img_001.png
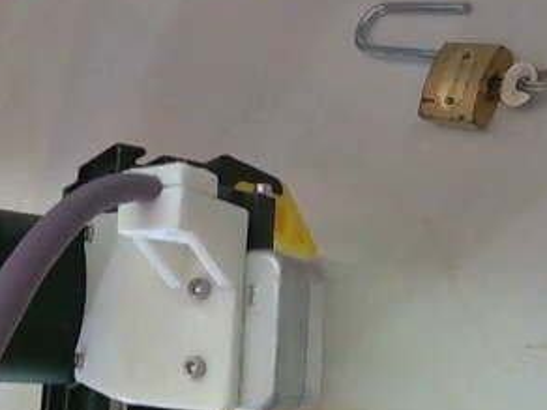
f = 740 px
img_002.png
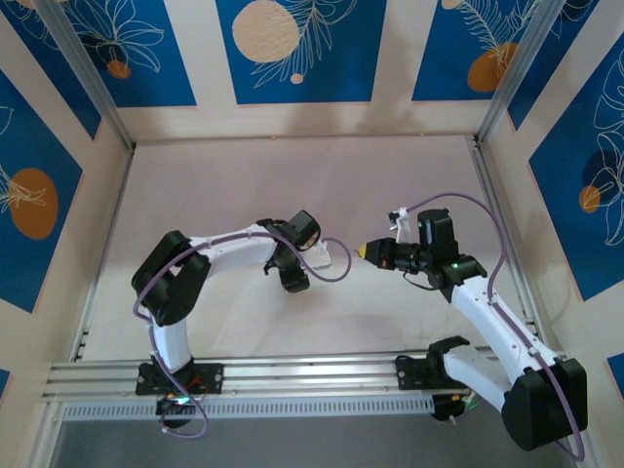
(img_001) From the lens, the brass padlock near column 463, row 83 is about 10.8 inches away.
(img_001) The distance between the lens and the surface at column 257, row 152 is 14.5 inches.
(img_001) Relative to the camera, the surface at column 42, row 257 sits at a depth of 5.0 inches.
